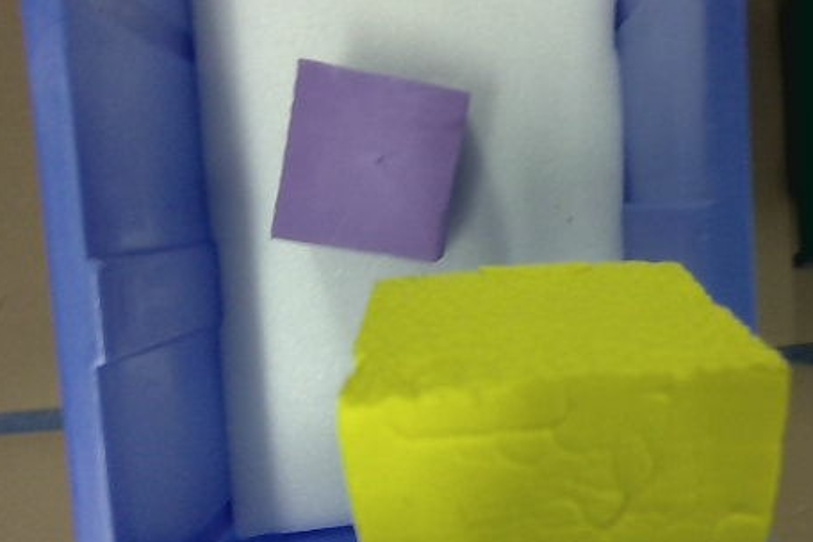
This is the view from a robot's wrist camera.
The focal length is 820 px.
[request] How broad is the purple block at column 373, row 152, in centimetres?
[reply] It measures about 5.6 centimetres.
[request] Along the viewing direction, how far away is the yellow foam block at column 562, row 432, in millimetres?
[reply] That's 111 millimetres.
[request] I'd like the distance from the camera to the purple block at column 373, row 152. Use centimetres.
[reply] Maybe 27.9 centimetres.
